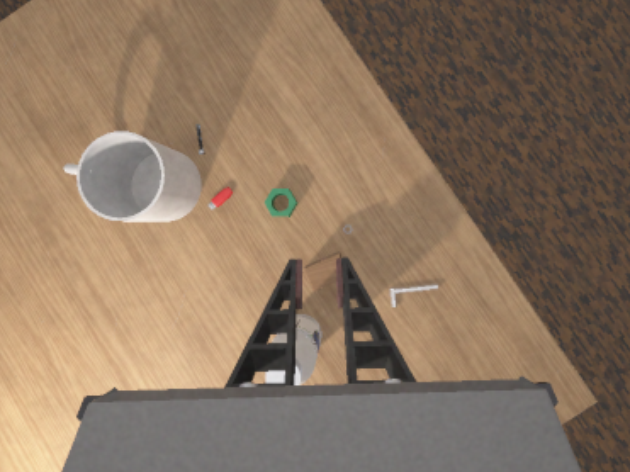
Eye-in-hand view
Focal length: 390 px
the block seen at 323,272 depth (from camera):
16.9 inches
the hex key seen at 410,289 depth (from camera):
17.8 inches
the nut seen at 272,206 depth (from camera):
17.9 inches
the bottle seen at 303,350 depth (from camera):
14.5 inches
